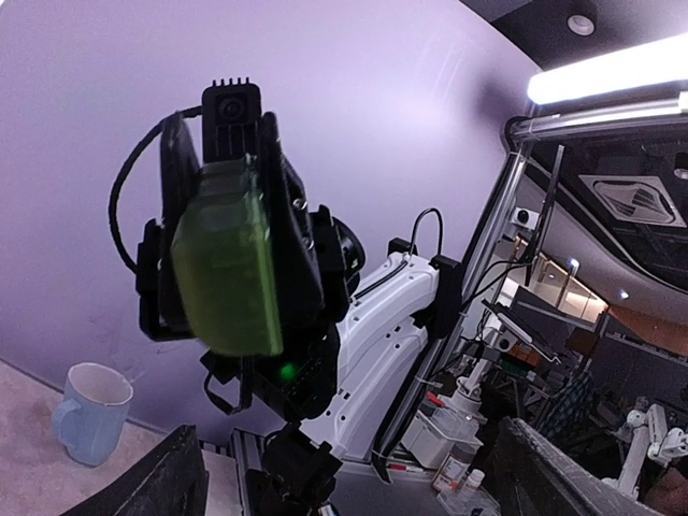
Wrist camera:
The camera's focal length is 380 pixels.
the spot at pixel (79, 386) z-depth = 0.339 m
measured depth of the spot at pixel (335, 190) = 0.601 m
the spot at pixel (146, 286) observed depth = 0.157 m
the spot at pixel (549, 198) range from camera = 0.544 m
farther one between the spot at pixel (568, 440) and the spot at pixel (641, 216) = The spot at pixel (641, 216)
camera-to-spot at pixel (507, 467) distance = 0.084 m
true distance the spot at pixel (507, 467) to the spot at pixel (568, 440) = 3.177 m
